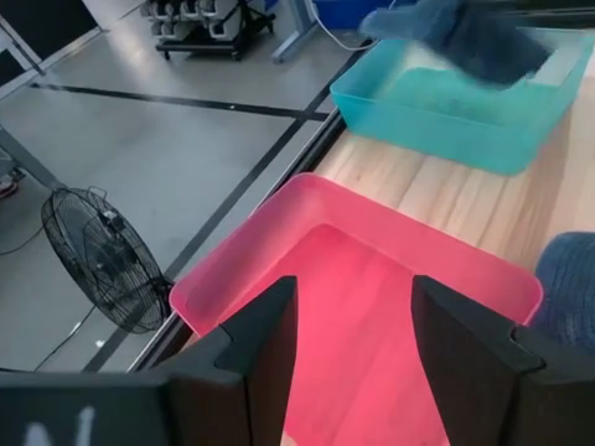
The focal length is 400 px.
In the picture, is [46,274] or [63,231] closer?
[63,231]

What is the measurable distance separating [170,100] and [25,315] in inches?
64.97

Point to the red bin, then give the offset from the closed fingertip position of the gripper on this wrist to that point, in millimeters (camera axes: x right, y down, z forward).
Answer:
(342,297), offset (27, 52, 274)

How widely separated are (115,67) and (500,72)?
3.879 meters

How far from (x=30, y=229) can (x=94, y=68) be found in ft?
7.098

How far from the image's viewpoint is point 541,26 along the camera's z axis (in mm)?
562

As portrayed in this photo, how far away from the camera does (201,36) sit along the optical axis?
3.003m

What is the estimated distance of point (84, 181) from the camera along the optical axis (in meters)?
2.453

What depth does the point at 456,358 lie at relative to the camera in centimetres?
7.8

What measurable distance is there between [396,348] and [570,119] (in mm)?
337

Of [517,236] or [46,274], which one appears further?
[46,274]

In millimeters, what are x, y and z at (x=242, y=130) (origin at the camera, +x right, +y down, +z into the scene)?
(-307, -520, 2289)

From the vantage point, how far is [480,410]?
69 mm

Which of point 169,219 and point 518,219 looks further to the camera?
point 169,219

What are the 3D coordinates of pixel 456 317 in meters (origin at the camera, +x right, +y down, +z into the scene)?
(0.032, 0.019, 0.077)

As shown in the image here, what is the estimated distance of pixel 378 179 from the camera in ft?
1.560

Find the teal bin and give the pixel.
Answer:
(465, 118)

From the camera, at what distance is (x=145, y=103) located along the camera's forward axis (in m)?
2.945

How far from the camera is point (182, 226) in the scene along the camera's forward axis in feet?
6.218
